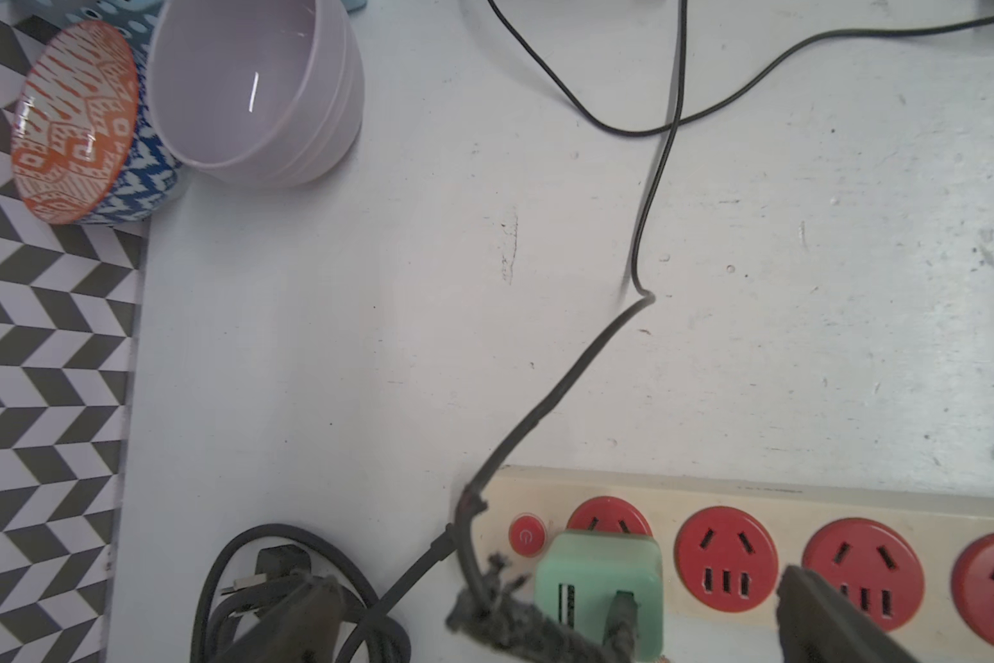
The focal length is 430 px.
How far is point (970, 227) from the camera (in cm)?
17.1
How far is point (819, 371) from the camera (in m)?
0.183
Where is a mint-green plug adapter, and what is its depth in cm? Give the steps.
Pixel: (593, 577)
Edge pixels: (534, 589), (663, 601)
Apparent span = sqrt((663 - 534)**2 + (601 - 589)**2) = 130 px
True span ~ 4.0 cm
Depth = focal length * true span / apparent span = 430 * 4.0 / 130 = 13.2 cm
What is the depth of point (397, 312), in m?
0.251
